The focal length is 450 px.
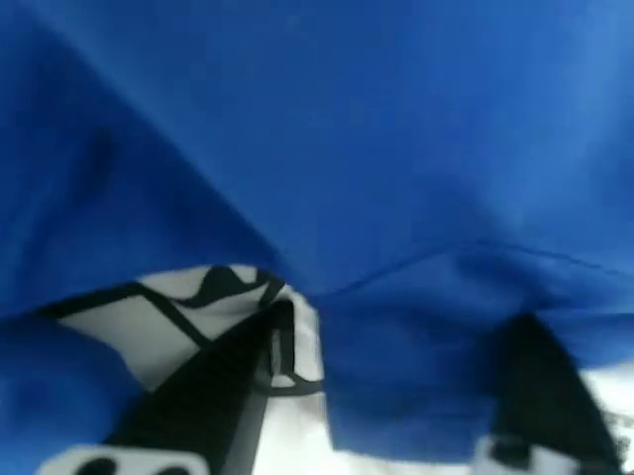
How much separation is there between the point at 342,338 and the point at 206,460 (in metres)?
0.06

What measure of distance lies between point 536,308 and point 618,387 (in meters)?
0.05

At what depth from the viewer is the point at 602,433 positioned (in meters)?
0.08

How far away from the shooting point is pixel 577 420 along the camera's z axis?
0.09m

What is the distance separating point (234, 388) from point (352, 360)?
0.137ft

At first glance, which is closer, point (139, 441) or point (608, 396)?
point (139, 441)

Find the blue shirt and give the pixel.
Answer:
[348, 147]

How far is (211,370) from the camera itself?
100 millimetres

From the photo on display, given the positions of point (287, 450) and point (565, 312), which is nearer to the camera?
point (565, 312)

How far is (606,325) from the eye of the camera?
0.12 m

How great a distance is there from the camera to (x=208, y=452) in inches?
3.16

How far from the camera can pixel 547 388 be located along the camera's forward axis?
0.09 metres

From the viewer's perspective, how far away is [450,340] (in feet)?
0.41

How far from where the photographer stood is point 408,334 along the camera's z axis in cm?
12.5

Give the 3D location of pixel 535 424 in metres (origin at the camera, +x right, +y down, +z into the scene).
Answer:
(0.043, 0.036, 0.087)

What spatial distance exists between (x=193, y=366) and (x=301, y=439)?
69 mm

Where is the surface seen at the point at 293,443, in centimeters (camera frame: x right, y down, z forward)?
(-0.7, 7.0, 15.3)
